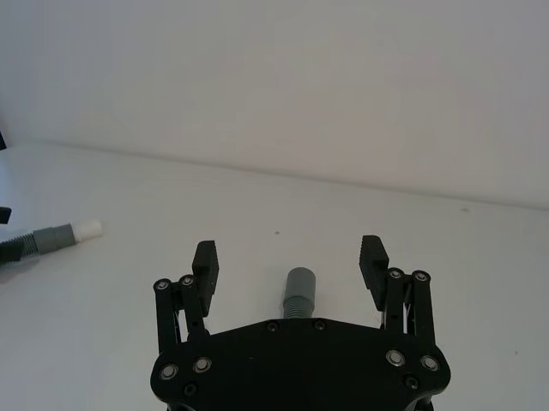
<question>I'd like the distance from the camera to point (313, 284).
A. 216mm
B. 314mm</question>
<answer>B.</answer>
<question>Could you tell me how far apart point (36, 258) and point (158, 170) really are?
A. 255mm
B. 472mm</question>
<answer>A.</answer>
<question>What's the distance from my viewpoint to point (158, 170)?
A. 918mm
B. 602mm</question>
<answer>B.</answer>
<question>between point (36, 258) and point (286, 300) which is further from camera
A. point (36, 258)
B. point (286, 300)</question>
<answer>A.</answer>
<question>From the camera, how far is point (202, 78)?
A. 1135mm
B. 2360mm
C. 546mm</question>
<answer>C.</answer>
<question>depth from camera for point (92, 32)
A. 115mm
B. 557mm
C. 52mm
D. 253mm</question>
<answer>B.</answer>
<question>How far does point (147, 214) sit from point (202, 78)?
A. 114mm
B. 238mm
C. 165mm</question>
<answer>B.</answer>
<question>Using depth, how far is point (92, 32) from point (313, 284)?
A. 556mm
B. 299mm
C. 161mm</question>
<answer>A.</answer>
